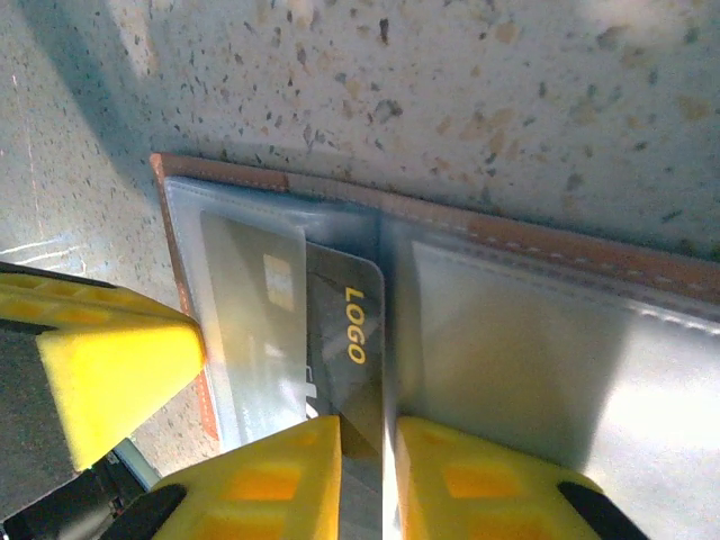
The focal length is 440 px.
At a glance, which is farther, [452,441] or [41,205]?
[41,205]

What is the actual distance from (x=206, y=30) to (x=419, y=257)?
7.4cm

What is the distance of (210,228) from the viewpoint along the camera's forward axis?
4.13 inches

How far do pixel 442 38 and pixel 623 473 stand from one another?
69mm

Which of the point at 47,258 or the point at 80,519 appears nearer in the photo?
the point at 47,258

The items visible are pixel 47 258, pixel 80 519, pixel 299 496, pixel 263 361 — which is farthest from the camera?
pixel 80 519

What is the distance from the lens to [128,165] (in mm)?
154

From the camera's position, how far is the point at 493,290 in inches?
2.62

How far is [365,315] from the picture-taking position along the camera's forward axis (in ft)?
0.259

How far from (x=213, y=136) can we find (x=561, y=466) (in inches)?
4.12

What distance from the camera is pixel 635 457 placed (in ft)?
0.204

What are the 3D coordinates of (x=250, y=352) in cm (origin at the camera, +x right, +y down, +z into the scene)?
(-2.8, 2.0, 11.0)

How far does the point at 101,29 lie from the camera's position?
134mm

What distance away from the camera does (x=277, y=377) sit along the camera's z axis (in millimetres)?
105

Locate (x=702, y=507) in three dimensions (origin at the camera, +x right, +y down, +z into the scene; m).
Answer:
(0.046, 0.031, 0.059)

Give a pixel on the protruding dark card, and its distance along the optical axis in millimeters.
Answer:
[338, 338], 85 millimeters

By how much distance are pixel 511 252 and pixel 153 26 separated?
4.31 inches

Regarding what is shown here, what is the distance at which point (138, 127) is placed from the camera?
0.455 ft
